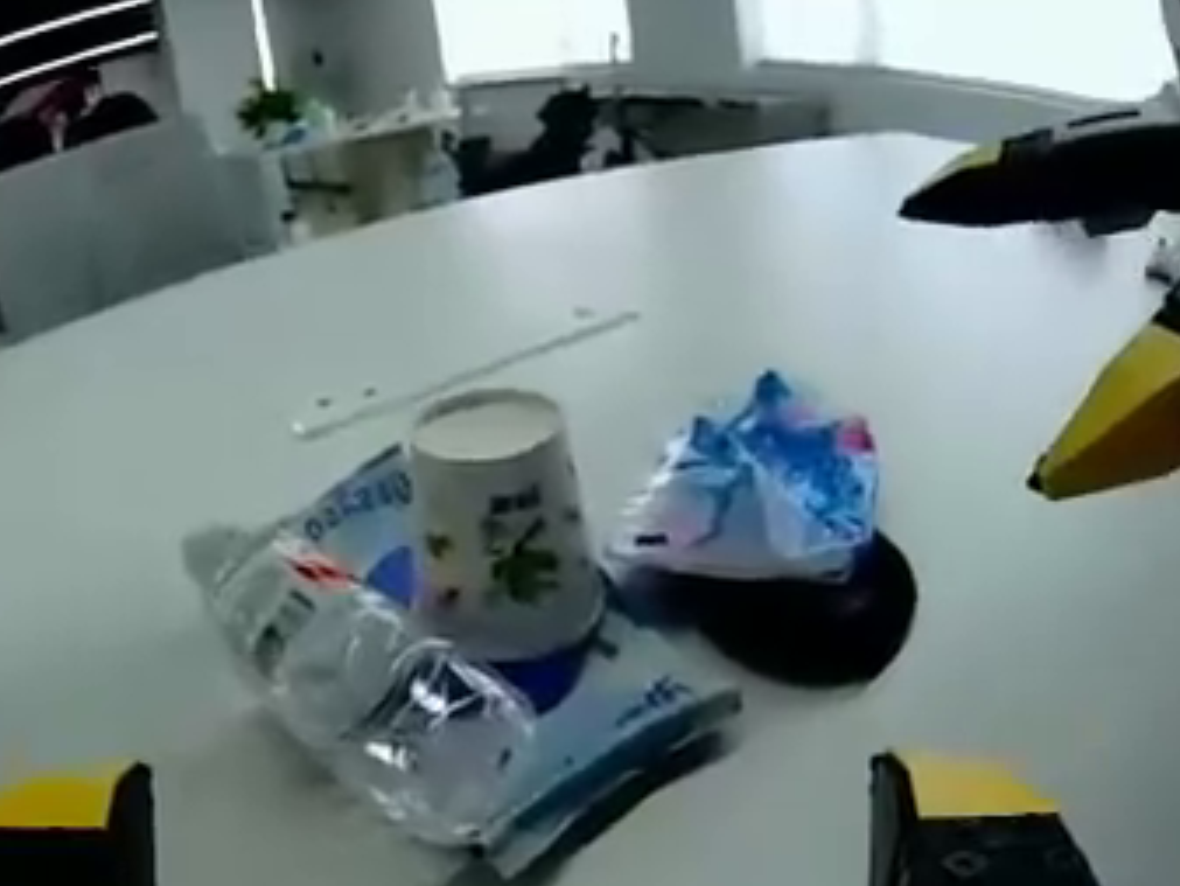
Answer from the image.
What's the biggest dimension of the white paper cup near (505, 558)? Report lengths in millimetres.
=> 96 mm
How far is the blue-and-white plastic packet near (761, 488) to the white paper cup near (505, 558)? Report lengths in millimetres.
=> 93 mm
Ignore everything else; how wide is the white paper cup near (505, 558)? Report lengths in millimetres.
=> 56 mm
